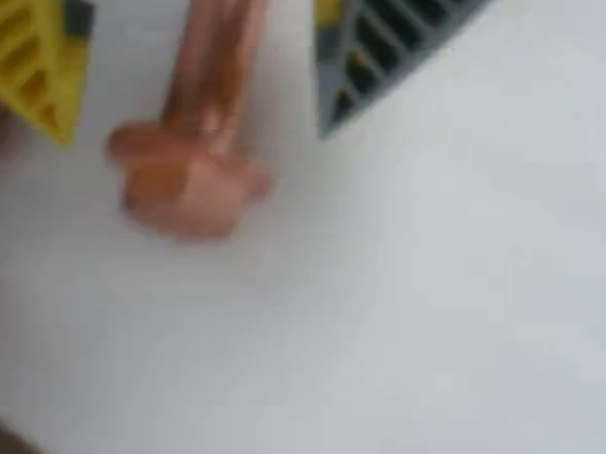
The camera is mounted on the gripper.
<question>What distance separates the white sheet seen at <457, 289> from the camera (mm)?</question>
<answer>137 mm.</answer>
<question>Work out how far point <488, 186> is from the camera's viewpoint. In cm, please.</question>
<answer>13.3 cm.</answer>
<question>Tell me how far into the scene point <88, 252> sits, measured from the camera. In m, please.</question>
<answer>0.126 m.</answer>
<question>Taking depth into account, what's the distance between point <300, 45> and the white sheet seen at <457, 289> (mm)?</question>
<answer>82 mm.</answer>
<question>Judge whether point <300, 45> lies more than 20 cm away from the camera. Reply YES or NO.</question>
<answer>NO.</answer>
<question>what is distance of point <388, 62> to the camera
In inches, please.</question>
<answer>3.1 in.</answer>
